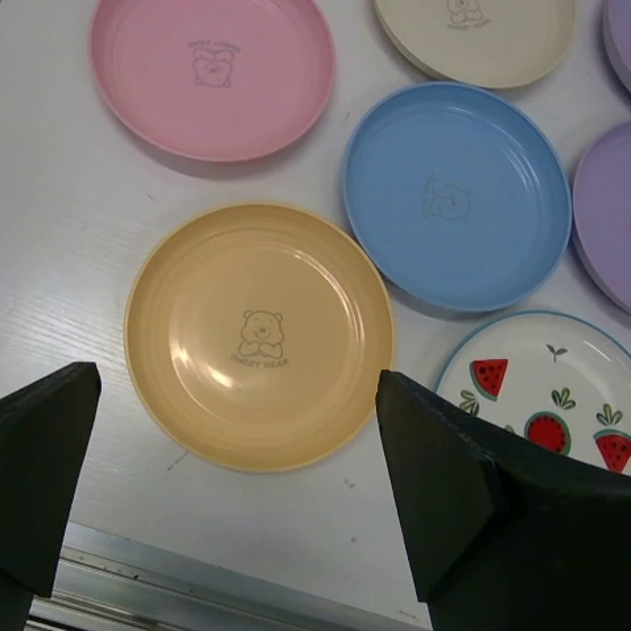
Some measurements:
By how much, and which way, is the cream plate @ (x=262, y=337) off to the side of the gripper, in cm?
right: 1 cm
Find the depth of the blue plate @ (x=458, y=201).
A. 44 cm
B. 21 cm
C. 10 cm
D. 5 cm
A
From the tips of the fingers, how far is it to the pink plate @ (x=218, y=79)?
A. 157 cm
B. 75 cm
C. 36 cm
D. 17 cm
C
For alignment with the blue plate @ (x=458, y=201), is a left correction of the hand required?
A. No
B. Yes
A
Forward gap along the tool axis between gripper tips and the cream plate @ (x=262, y=337)?
A. 5 cm
B. 11 cm
C. 16 cm
D. 8 cm
C
